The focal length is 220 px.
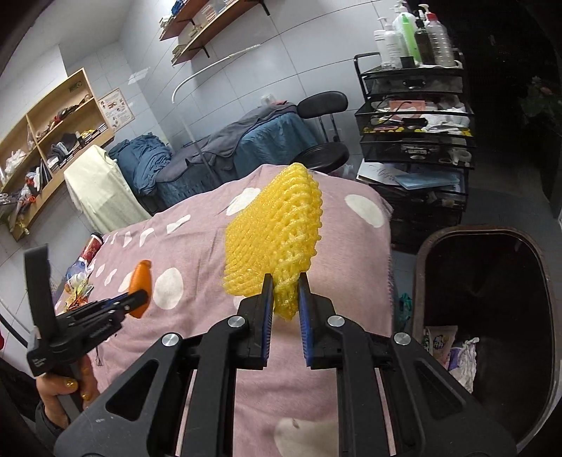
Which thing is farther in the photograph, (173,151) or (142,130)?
(173,151)

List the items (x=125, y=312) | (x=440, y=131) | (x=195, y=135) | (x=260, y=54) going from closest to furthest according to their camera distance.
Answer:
(x=125, y=312)
(x=440, y=131)
(x=260, y=54)
(x=195, y=135)

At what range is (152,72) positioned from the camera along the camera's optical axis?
66.72 inches

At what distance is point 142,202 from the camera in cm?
174.6

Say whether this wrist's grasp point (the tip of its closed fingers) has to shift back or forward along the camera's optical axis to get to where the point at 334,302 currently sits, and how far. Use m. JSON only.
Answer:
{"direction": "forward", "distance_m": 0.047}

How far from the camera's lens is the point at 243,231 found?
15.0 cm

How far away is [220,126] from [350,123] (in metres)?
1.241

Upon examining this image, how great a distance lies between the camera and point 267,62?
3.589ft

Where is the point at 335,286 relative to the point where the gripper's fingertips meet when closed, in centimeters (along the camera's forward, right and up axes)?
(5.8, 4.4, -1.8)

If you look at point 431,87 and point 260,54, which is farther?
point 260,54

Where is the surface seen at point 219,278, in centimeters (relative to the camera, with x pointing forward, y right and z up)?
(25.3, -8.1, -6.3)

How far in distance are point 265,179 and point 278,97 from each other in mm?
1193

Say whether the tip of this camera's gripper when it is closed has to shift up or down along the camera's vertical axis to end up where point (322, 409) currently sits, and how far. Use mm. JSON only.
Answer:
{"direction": "down", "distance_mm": 94}

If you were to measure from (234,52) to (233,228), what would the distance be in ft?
5.239

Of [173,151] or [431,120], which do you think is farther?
[173,151]

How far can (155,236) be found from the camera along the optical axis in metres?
0.466

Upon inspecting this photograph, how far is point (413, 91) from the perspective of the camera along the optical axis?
43.9cm

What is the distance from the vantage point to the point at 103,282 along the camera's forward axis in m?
0.489

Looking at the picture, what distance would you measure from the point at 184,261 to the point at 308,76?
4.011 ft

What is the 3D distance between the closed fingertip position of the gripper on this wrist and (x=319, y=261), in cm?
8.4

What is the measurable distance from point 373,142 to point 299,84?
897mm

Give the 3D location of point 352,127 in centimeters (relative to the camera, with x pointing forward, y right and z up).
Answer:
(111.9, 39.2, 57.4)

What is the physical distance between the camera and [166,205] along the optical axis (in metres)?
1.806

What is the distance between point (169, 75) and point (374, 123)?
7.331ft

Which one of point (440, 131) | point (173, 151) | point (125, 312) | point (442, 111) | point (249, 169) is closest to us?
point (125, 312)

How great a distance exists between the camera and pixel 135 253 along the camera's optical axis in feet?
1.616

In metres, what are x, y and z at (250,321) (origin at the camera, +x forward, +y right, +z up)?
(0.079, -0.013, -0.037)
